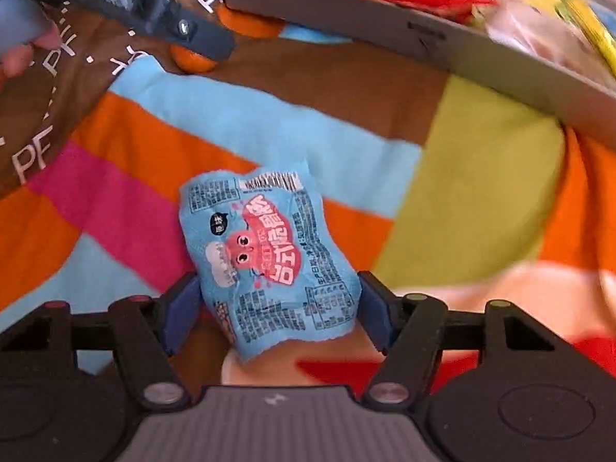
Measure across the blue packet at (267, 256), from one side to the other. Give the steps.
Real size: about 4.8 cm
Edge pixels: (200, 277), (330, 237)
Size in the image = sqrt((330 - 200)^2 + (277 - 237)^2) = 136 px
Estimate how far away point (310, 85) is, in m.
0.222
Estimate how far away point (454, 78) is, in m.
0.202
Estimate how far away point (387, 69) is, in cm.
21.7
